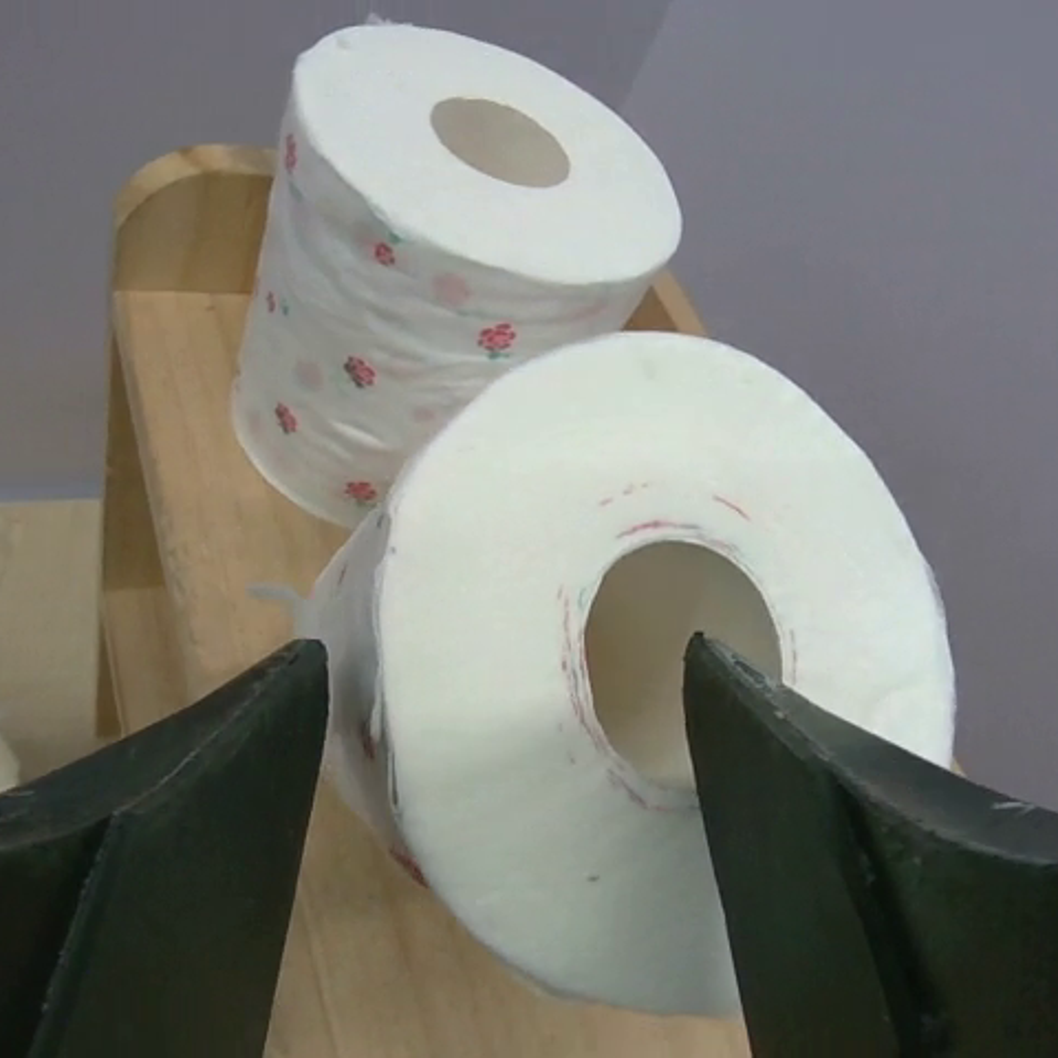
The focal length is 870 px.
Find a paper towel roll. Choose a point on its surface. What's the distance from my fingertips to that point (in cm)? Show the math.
Where the fingertips would meet: at (501, 646), depth: about 14.9 cm
Paper towel roll: at (470, 219), depth: about 20.1 cm
Forward = object depth - fingertip depth = 20.1 - 14.9 = 5.2 cm
Right of the fingertips: about -0.8 cm
Down from the fingertips: about -9.3 cm
Distance = sqrt(forward^2 + right^2 + down^2) = sqrt(5.2^2 + (-0.8)^2 + (-9.3)^2) = 10.7 cm
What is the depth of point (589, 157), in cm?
23.5
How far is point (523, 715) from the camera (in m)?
0.12
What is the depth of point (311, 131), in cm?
19.9
